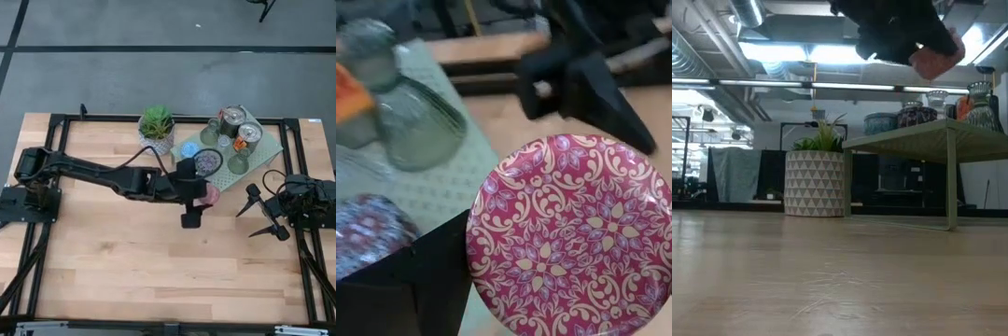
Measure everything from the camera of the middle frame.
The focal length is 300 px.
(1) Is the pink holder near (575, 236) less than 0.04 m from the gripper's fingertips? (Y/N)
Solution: Y
